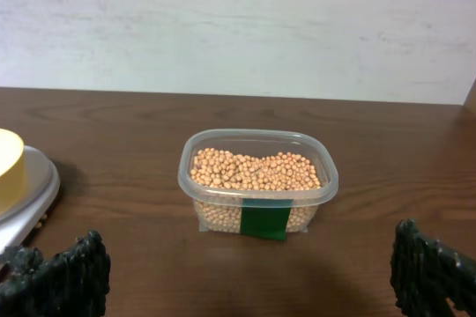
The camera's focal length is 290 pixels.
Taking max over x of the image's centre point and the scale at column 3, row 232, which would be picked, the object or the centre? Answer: the centre
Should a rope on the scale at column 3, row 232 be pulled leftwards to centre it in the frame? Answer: no
